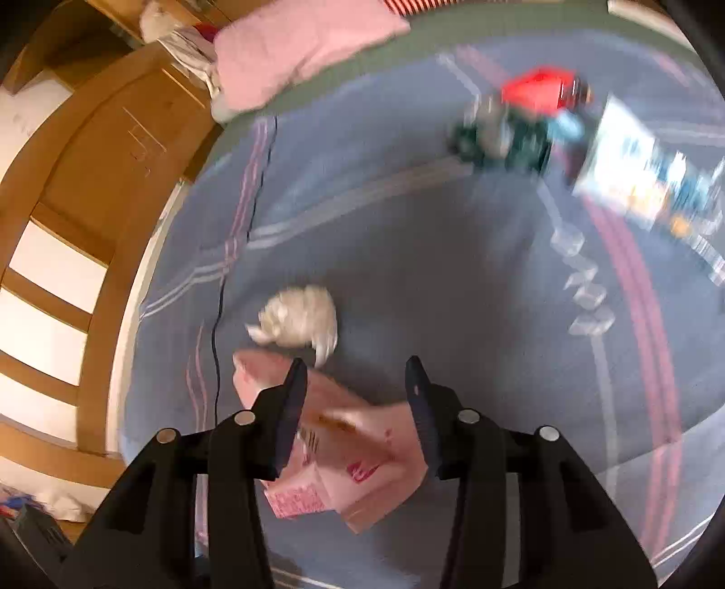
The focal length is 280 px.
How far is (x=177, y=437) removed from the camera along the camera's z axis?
0.205ft

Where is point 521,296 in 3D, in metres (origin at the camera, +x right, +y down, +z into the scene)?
(0.090, 0.001, 0.136)

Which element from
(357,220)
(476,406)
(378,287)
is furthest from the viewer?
(357,220)

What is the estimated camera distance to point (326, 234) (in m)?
0.23

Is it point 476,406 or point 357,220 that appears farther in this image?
point 357,220

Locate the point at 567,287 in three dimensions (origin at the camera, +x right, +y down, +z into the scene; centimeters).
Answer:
(11.5, -0.4, 12.3)

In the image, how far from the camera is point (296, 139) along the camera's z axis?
0.34 metres

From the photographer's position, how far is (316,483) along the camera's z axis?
99 millimetres

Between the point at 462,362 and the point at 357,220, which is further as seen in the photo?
the point at 357,220

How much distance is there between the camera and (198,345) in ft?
0.86

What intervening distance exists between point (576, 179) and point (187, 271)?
45.1 cm

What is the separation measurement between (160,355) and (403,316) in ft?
1.12

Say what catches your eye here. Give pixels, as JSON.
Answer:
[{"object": "printed white-and-blue packet", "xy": [648, 172]}]

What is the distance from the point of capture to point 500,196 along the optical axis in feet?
0.54

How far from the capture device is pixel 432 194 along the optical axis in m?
0.19

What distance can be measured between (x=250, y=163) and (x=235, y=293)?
0.24 meters

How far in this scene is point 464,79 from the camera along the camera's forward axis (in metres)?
0.23
